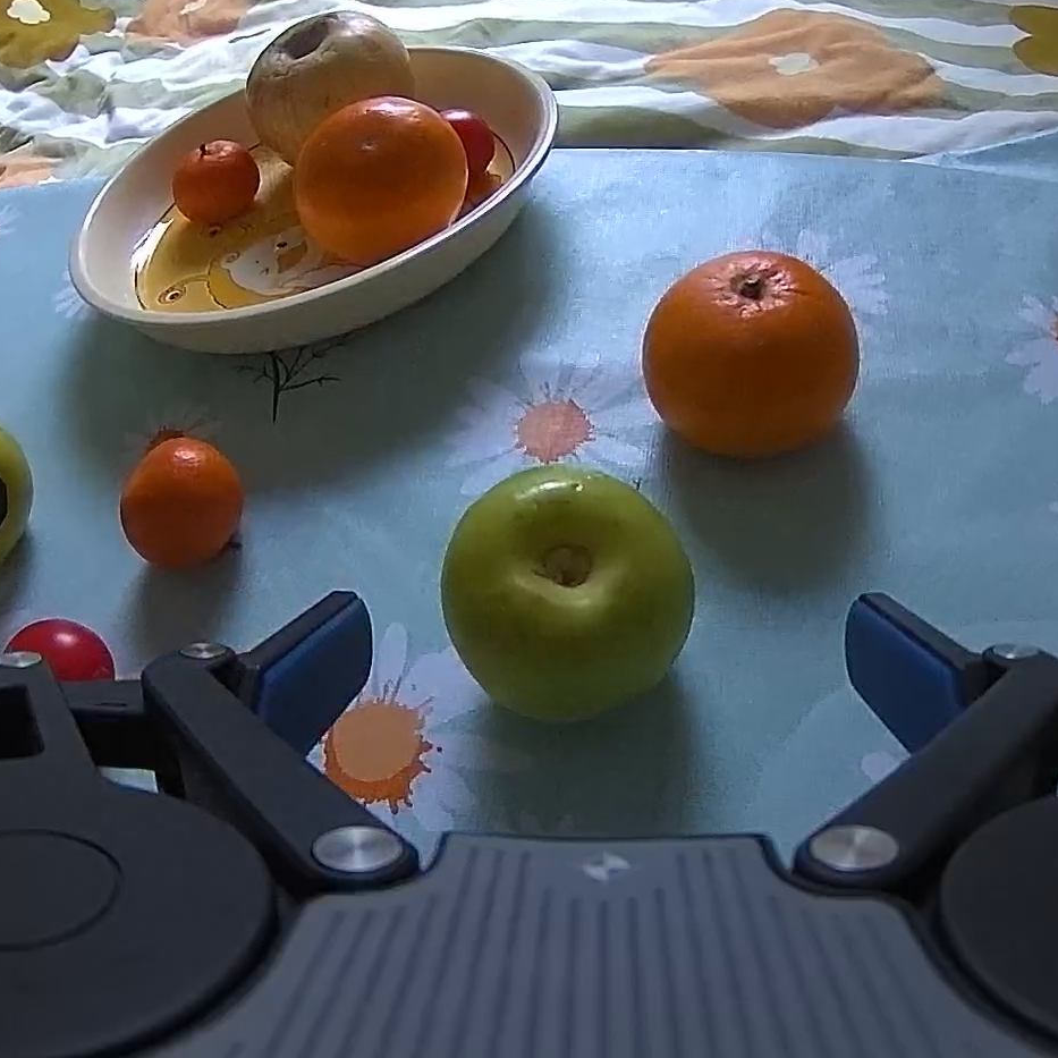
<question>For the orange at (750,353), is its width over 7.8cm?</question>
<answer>No.</answer>
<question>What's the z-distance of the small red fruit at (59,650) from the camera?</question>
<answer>17.2cm.</answer>
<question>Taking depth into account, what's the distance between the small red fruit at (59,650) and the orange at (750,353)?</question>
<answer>18.8cm.</answer>
